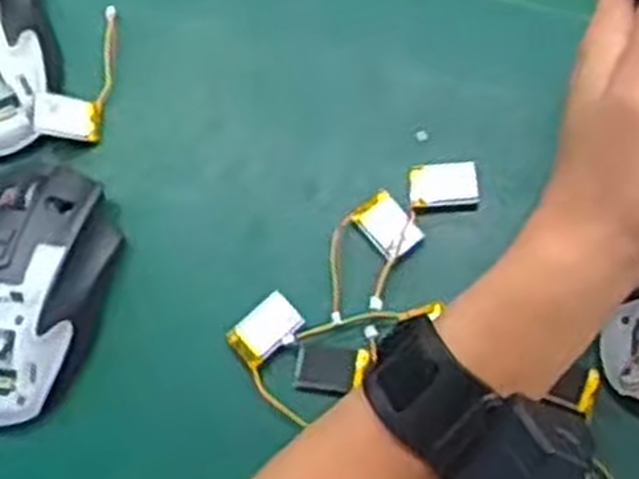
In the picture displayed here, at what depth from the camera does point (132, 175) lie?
0.534 meters

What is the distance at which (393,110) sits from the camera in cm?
52.6

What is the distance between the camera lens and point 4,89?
0.532 meters

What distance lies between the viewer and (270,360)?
0.490 meters

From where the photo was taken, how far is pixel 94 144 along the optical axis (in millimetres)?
532

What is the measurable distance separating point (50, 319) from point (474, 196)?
19.8 centimetres

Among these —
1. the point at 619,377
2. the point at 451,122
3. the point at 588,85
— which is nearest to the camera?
the point at 588,85

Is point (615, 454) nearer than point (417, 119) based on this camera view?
Yes

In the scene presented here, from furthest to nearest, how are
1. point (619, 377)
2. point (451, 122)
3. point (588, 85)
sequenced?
point (451, 122)
point (619, 377)
point (588, 85)

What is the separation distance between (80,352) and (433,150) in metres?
0.188

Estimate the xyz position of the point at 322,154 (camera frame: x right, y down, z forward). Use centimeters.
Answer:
(0.2, -4.2, 53.0)

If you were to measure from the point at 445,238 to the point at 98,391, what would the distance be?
0.570ft

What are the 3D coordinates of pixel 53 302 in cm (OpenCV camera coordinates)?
(-11.5, 2.7, 48.3)

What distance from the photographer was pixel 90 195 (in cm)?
50.7

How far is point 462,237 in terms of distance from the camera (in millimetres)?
503

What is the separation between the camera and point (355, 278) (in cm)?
49.5

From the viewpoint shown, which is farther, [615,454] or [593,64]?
[615,454]

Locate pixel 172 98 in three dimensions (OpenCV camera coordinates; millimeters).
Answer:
(-74, -72, 548)

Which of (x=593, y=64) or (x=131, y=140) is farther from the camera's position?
(x=131, y=140)

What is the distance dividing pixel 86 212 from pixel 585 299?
0.793 feet

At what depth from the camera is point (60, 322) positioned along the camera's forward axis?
488 millimetres

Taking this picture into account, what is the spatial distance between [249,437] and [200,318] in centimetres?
6.0

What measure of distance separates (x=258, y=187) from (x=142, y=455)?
136mm
